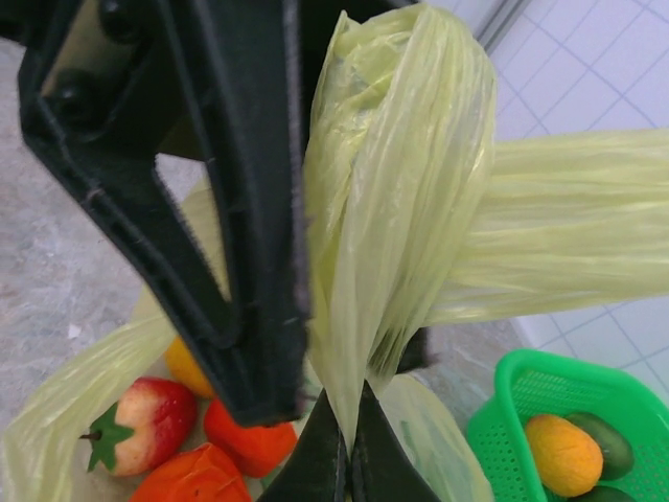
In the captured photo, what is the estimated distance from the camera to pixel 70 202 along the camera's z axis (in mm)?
390

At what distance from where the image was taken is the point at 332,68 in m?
0.084

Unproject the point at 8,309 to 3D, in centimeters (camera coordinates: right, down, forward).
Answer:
(-25.2, 4.4, 30.9)

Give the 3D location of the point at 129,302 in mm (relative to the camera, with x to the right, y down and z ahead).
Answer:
(-183, 45, 355)

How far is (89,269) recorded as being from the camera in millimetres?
358

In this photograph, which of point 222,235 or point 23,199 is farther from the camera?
point 23,199

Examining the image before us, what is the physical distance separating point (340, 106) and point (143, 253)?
0.157ft

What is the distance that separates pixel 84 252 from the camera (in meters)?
0.365

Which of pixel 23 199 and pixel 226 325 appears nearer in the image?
pixel 226 325

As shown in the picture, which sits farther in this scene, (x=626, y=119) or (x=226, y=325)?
(x=626, y=119)

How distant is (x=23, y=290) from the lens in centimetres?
32.3

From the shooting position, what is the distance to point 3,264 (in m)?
0.328

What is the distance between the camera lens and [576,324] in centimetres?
55.8

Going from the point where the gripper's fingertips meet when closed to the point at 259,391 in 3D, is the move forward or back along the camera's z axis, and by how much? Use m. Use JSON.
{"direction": "back", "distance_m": 0.033}

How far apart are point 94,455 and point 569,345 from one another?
565 millimetres

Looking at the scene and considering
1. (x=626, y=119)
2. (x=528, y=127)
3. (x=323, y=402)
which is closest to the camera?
(x=323, y=402)

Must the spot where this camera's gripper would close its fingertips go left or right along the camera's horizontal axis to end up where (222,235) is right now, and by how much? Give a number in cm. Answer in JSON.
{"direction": "left", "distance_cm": 1.9}

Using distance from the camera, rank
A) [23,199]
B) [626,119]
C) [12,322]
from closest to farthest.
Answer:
[12,322], [23,199], [626,119]

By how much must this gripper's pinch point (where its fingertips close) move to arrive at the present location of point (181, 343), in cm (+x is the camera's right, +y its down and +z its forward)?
(-12.6, 3.8, 22.8)

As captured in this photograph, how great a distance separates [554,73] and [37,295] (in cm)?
71.7

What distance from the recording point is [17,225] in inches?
13.88

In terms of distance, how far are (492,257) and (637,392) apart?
19.84 inches

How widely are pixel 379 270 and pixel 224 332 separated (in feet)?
0.106

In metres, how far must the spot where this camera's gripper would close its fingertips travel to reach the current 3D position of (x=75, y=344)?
0.305

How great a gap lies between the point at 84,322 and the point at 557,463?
1.462ft

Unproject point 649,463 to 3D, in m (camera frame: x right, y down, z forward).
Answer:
(0.341, 0.233, 0.444)

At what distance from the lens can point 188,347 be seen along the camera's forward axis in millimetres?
72
